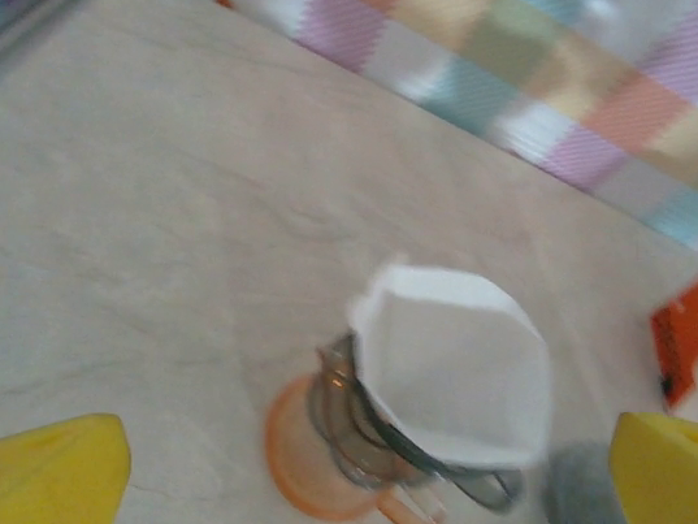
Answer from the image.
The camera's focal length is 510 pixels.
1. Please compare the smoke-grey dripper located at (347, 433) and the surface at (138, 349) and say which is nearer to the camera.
smoke-grey dripper located at (347, 433)
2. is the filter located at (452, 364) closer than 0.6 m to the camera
Yes.
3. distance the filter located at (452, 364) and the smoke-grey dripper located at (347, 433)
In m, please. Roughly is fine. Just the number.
0.07
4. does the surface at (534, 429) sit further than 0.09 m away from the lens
Yes.
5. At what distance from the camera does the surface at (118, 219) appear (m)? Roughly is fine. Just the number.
0.40
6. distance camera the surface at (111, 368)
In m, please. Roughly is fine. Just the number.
0.34
